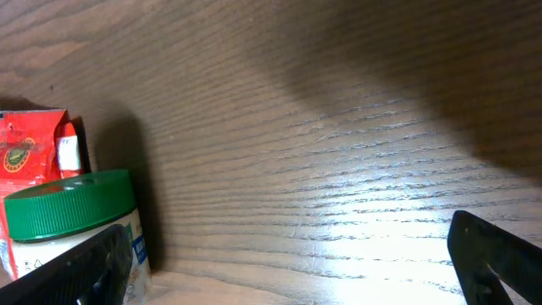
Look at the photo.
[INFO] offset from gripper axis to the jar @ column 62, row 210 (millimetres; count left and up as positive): +117, -38
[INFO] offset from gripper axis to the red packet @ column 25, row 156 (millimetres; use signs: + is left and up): +189, -42
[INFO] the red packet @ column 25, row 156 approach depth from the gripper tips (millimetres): 129
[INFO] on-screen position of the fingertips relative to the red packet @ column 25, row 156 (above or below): below
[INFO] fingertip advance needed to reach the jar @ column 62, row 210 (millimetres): 61
